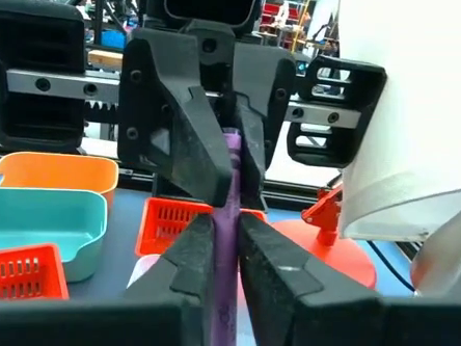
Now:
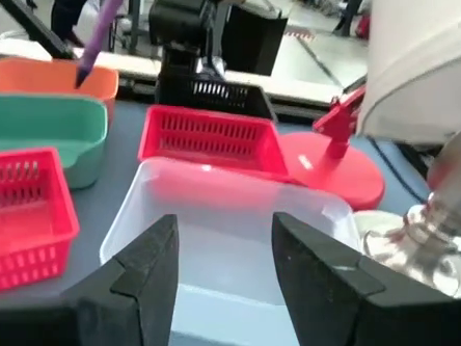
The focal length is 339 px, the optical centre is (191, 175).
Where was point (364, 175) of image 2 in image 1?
[355, 263]
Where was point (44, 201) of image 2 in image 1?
[41, 295]
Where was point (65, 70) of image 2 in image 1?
[70, 163]
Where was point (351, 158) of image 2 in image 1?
[341, 245]
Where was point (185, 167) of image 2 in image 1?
hidden
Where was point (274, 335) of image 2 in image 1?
out of view
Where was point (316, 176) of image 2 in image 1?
hidden
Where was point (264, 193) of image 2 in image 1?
hidden
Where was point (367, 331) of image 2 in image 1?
on the gripper
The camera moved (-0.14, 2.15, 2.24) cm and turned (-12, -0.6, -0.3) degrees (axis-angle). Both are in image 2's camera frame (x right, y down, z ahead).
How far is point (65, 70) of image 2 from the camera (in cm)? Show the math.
In image 1: (70, 163)
Lens distortion: small
Without the rotation = (70, 163) rotated by (12, 0.6, 0.3) degrees = (71, 90)
Parallax in y = 90 − 70 = 20 px
Pixels from centre = 90 − 175 = -85 px
Depth = (focal length × move down − pixels from centre × move ahead) / parallax = (339 × 2.15 − (-85) × 2.24) / 20 = (728.85 − (-190.4)) / 20 = 919.25 / 20 = 46.0 cm
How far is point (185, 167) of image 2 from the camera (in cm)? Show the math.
In image 1: hidden, so can't triangulate
Estimated depth ≈ 30.8 cm
